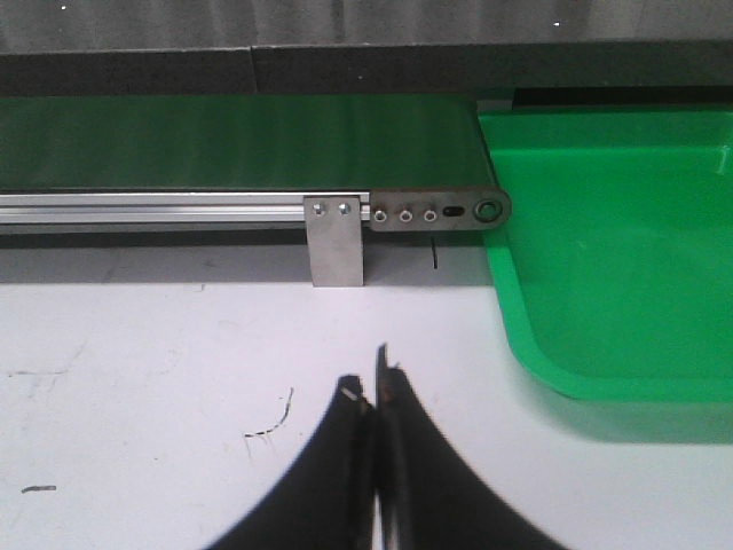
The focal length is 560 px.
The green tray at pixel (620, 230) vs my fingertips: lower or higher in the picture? Higher.
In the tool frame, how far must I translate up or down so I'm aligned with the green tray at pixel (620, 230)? Down 5.1 cm.
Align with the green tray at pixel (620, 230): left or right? Right.
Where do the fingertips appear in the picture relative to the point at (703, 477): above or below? Above.
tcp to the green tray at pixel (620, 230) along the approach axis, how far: 29.1 cm.
